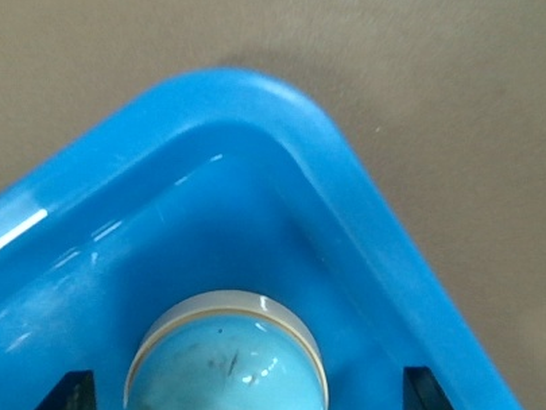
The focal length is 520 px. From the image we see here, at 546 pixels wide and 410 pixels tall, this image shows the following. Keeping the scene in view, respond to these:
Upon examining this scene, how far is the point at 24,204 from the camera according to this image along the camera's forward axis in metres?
0.14

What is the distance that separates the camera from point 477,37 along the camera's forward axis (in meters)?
0.17

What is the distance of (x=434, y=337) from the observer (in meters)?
0.15

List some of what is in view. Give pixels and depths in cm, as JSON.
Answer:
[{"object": "blue bell", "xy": [227, 395], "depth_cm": 13.6}, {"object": "tray", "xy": [368, 192], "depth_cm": 14.2}]

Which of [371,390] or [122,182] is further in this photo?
[371,390]

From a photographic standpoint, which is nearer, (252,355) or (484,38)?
(252,355)

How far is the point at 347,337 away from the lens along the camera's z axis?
0.577 ft

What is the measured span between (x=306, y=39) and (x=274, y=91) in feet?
0.12

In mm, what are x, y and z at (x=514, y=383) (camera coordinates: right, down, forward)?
(87, 64, 186)

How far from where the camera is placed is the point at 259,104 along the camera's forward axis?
0.14m

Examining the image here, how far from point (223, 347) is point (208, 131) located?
0.191 feet

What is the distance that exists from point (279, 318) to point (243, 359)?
0.067 ft

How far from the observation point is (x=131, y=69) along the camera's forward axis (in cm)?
16.4

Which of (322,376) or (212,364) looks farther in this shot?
(322,376)

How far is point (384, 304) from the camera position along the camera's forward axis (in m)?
0.15

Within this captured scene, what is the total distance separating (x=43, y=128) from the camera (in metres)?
0.17

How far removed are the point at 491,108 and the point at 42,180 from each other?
0.14 m

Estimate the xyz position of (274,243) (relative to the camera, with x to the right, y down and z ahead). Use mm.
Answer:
(1, 12, 170)
